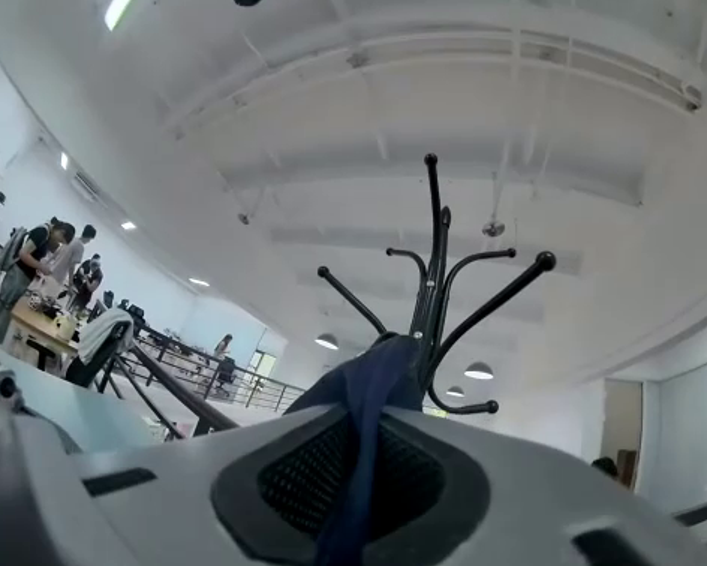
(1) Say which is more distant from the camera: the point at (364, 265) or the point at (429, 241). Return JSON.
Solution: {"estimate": "point at (364, 265)"}
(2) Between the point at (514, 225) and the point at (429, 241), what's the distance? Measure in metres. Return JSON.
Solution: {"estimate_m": 1.19}
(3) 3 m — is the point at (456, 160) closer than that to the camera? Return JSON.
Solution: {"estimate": true}
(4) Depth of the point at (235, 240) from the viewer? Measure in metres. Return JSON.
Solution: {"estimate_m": 4.06}
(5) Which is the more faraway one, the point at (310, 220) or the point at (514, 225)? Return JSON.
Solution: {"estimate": "point at (310, 220)"}
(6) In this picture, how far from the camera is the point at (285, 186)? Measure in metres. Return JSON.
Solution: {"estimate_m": 3.12}
